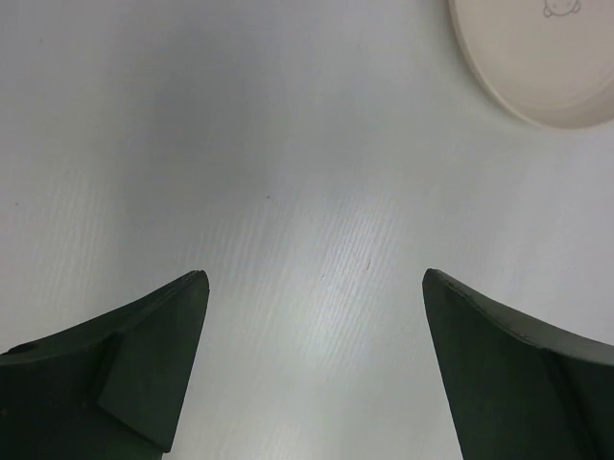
Prompt: Judge whether the surface at (329, 153) lies more than 20 cm away from the camera. Format: JSON
Response: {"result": true}

Prompt: So how far away from us is the surface at (482, 91) in this picture (centimetres)? Format: JSON
Response: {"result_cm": 25.4}

Prompt: How far away does the surface at (131, 327) sit from the point where this was shot (centimetres)? Format: JSON
Response: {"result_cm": 8.9}

Prompt: Depth to the surface at (225, 65), please. Report lengths in centimetres. Format: JSON
Response: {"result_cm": 21.1}

Prompt: Give me the depth of the surface at (333, 319). Report lengths in centimetres. Format: JSON
Response: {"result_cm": 26.5}

Prompt: From the camera, how far is the surface at (288, 125) (centimetres)? Format: JSON
Response: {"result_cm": 22.7}

Prompt: Depth reading at the surface at (248, 246) (centimetres)? Format: JSON
Response: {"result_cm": 23.8}

